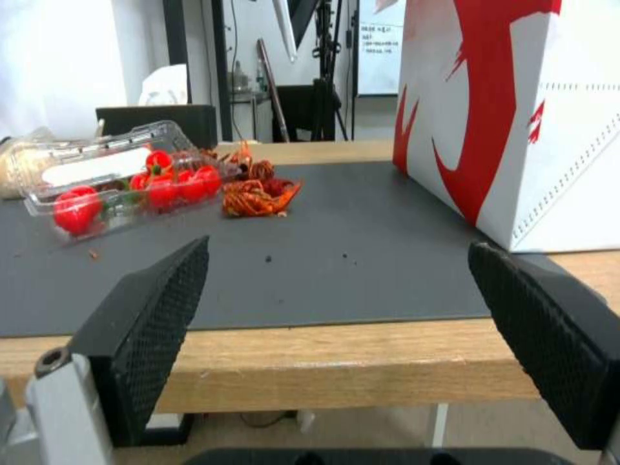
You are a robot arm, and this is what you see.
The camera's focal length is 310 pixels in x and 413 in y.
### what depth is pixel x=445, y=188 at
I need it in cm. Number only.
33

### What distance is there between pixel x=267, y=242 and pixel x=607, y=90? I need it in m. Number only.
0.27

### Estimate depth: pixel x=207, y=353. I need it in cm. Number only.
17

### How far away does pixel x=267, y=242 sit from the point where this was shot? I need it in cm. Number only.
28

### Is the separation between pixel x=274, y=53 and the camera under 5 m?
yes

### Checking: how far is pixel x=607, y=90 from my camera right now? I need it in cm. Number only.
21

